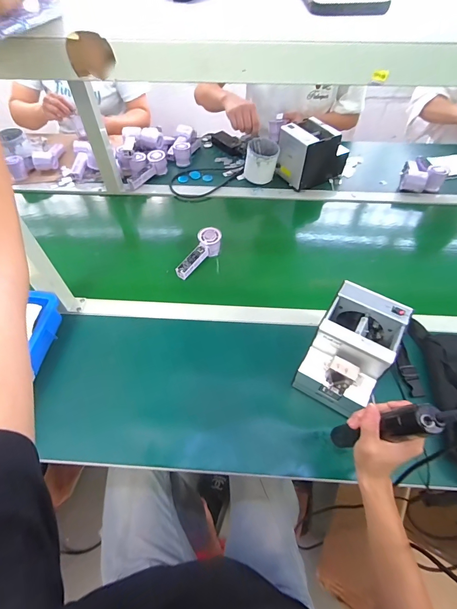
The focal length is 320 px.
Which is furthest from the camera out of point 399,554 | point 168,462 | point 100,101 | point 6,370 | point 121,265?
point 100,101

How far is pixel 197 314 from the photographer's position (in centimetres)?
76.5

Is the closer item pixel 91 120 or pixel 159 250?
pixel 91 120

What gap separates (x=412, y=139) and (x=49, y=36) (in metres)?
1.587

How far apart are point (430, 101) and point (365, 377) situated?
134.9 cm

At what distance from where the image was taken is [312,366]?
566 mm

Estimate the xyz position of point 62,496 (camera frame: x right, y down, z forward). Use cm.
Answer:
(-62.2, 71.7, 119.2)

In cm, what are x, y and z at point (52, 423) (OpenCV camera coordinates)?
(-34.1, 23.1, 61.9)

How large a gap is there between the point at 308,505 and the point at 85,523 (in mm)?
863

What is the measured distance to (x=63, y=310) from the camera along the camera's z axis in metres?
0.713

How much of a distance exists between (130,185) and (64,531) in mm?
1291

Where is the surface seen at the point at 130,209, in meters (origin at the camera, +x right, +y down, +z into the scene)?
(-0.331, -0.320, 1.072)

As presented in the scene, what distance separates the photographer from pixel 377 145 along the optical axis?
1411mm

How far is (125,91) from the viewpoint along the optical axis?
4.381 feet

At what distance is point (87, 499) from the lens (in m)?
1.261

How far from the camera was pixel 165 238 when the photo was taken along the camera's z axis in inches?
47.82

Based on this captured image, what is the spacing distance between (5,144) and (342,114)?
1160mm

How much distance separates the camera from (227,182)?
3.414ft

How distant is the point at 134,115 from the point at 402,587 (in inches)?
64.52

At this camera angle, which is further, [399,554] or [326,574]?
[326,574]

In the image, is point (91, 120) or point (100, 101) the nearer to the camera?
point (91, 120)

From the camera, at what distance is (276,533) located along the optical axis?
62.9 cm

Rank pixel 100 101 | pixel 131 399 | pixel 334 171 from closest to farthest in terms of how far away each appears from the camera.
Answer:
pixel 131 399 < pixel 334 171 < pixel 100 101
